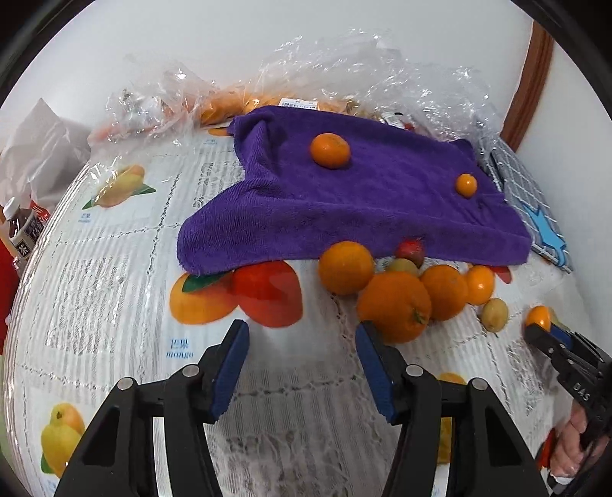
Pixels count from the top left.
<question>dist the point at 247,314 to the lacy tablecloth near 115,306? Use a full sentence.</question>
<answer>The distance separating the point at 247,314 and the lacy tablecloth near 115,306 is roughly 0.092 meters.</answer>
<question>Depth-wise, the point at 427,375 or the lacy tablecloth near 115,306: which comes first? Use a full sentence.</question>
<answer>Of the point at 427,375 and the lacy tablecloth near 115,306, nearest the camera position is the point at 427,375.</answer>
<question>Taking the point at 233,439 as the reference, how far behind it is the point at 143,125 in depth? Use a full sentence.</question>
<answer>With the point at 233,439 set to zero depth, the point at 143,125 sits at 0.109 meters.</answer>
